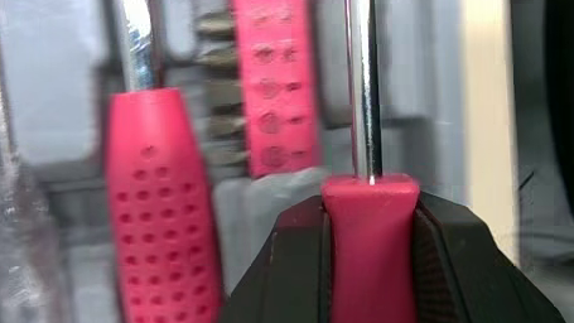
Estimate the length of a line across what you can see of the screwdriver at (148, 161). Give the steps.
Physical size ≈ 2.0 cm
Endpoints: (106, 167), (199, 155)
Size in the image = √((199 − 106)² + (167 − 155)²) = 94 px
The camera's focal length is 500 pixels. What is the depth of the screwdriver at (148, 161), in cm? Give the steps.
Distance = focal length × physical size / size in the image = 500 × 2.0 / 94 = 10.6 cm
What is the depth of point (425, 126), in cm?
12.2
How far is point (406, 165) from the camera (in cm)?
12.4
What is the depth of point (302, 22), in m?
0.112
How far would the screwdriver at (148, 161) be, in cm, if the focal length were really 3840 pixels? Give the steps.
Distance = focal length × physical size / size in the image = 3840 × 2.0 / 94 = 81.7 cm
